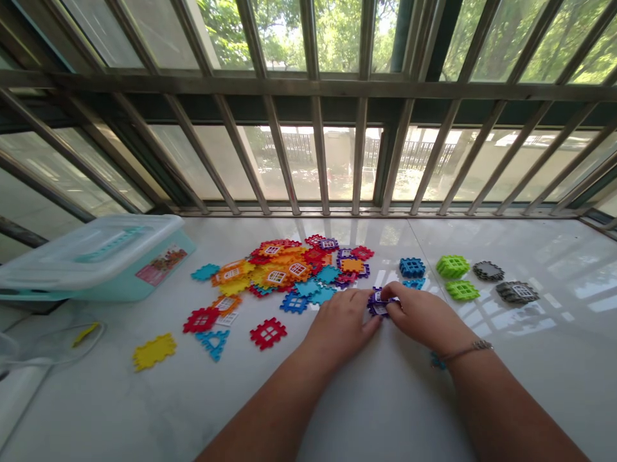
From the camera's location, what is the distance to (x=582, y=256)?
50.7 centimetres

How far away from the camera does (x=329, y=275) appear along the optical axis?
45.2 cm

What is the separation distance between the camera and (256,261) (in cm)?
50.7

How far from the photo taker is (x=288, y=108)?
510 millimetres

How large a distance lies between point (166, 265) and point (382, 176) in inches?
25.00

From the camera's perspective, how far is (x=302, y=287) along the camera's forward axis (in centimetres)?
43.8

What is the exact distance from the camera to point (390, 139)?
50.6cm

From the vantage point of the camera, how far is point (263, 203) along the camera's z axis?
68.5 cm

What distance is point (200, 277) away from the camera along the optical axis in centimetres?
51.5

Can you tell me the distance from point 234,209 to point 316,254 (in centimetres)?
36.6

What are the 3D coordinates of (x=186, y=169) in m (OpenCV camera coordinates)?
(-1.029, -0.708, 2.030)

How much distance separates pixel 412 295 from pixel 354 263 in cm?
17.9

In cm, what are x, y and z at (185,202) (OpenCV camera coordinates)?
(-40.6, -12.6, 78.8)

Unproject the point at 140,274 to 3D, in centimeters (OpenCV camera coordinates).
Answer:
(-32.4, 11.5, 47.4)

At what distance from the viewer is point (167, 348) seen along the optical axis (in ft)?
1.270
